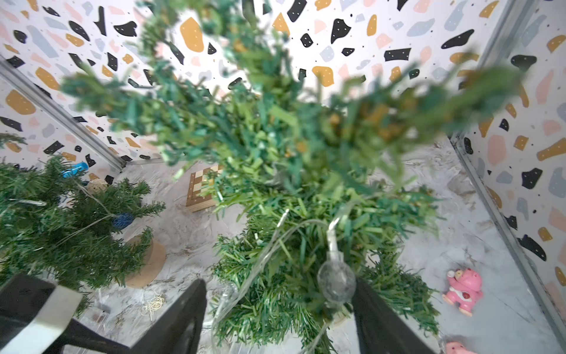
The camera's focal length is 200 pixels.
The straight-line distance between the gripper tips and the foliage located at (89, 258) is 16.7in.
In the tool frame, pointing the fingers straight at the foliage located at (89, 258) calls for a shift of 13.1in left and 7.4in down.
